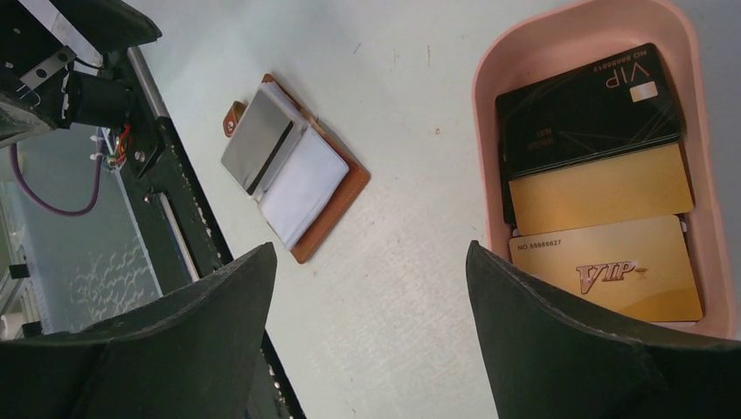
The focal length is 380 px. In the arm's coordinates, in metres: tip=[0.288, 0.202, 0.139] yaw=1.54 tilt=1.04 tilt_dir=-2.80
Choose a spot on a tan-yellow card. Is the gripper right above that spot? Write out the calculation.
Tan-yellow card: pixel (631, 187)
Spot straight below the gripper: (470, 240)
Error right in the image ≈ 0.092 m
Error up in the image ≈ 0.031 m
Image right, in the arm's axes = (cos(yaw), sin(yaw)) = (cos(1.54), sin(1.54)) = (0.031, 1.000)
Image up, in the arm's axes = (-sin(yaw), cos(yaw)) = (-1.000, 0.031)
Move = error right * image right + error up * image up = 0.092 * (0.031, 1.000) + 0.031 * (-1.000, 0.031) = (-0.028, 0.093) m
Target = tip + move = (0.288, 0.202) + (-0.028, 0.093) = (0.260, 0.295) m
Length of the move = sqrt((-0.028)^2 + 0.093^2) = 0.097 m
Lined up (within 0.02 m)? 0.097 >= 0.02, so no
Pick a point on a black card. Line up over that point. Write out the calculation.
Black card: pixel (595, 113)
Spot straight below the gripper: (470, 240)
Error right in the image ≈ 0.077 m
Error up in the image ≈ 0.072 m
Image right, in the arm's axes = (cos(yaw), sin(yaw)) = (cos(1.54), sin(1.54)) = (0.031, 1.000)
Image up, in the arm's axes = (-sin(yaw), cos(yaw)) = (-1.000, 0.031)
Move = error right * image right + error up * image up = 0.077 * (0.031, 1.000) + 0.072 * (-1.000, 0.031) = (-0.070, 0.079) m
Target = tip + move = (0.288, 0.202) + (-0.070, 0.079) = (0.218, 0.281) m
Length of the move = sqrt((-0.070)^2 + 0.079^2) = 0.106 m
Lined up already (within 0.02 m)? 0.106 >= 0.02, so no
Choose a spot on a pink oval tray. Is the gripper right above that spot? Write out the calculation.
Pink oval tray: pixel (562, 39)
Spot straight below the gripper: (470, 240)
Error right in the image ≈ 0.061 m
Error up in the image ≈ 0.115 m
Image right, in the arm's axes = (cos(yaw), sin(yaw)) = (cos(1.54), sin(1.54)) = (0.031, 1.000)
Image up, in the arm's axes = (-sin(yaw), cos(yaw)) = (-1.000, 0.031)
Move = error right * image right + error up * image up = 0.061 * (0.031, 1.000) + 0.115 * (-1.000, 0.031) = (-0.113, 0.065) m
Target = tip + move = (0.288, 0.202) + (-0.113, 0.065) = (0.175, 0.267) m
Length of the move = sqrt((-0.113)^2 + 0.065^2) = 0.130 m
Lined up (within 0.02 m)? 0.130 >= 0.02, so no
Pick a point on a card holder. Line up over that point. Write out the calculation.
Card holder: pixel (356, 179)
Spot straight below the gripper: (470, 240)
Error right in the image ≈ -0.091 m
Error up in the image ≈ 0.047 m
Image right, in the arm's axes = (cos(yaw), sin(yaw)) = (cos(1.54), sin(1.54)) = (0.031, 1.000)
Image up, in the arm's axes = (-sin(yaw), cos(yaw)) = (-1.000, 0.031)
Move = error right * image right + error up * image up = -0.091 * (0.031, 1.000) + 0.047 * (-1.000, 0.031) = (-0.050, -0.090) m
Target = tip + move = (0.288, 0.202) + (-0.050, -0.090) = (0.238, 0.112) m
Length of the move = sqrt((-0.050)^2 + (-0.090)^2) = 0.103 m
Lined up already (within 0.02 m)? 0.103 >= 0.02, so no
